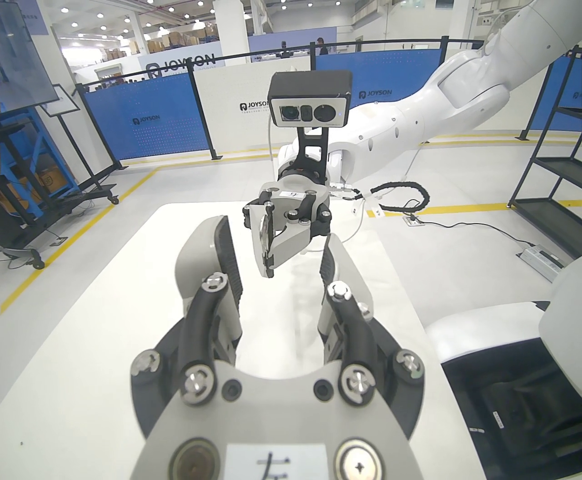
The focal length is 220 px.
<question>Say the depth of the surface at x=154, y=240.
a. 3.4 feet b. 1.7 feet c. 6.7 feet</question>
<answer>b</answer>
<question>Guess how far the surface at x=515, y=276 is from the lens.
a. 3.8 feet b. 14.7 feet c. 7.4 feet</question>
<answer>a</answer>
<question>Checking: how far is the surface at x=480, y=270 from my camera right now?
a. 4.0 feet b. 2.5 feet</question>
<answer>a</answer>
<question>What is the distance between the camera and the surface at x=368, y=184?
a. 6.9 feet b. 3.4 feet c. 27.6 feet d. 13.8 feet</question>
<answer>a</answer>
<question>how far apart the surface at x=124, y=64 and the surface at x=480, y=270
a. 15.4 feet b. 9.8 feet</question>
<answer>a</answer>
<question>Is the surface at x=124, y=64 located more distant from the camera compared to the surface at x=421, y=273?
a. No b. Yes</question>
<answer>b</answer>
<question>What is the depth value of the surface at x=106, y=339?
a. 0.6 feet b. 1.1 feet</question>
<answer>b</answer>
